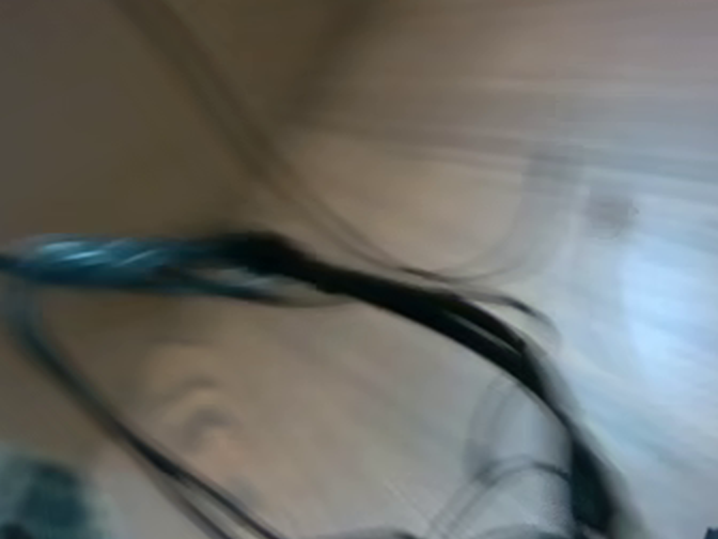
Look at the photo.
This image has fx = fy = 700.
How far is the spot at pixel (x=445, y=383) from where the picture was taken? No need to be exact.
It's roughly 51 cm from the lens.
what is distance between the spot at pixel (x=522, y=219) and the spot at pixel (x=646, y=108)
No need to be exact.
Close to 11 cm.
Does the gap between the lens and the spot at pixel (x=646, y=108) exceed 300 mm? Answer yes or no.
yes
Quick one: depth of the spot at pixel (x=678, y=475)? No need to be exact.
I'd estimate 36 cm.
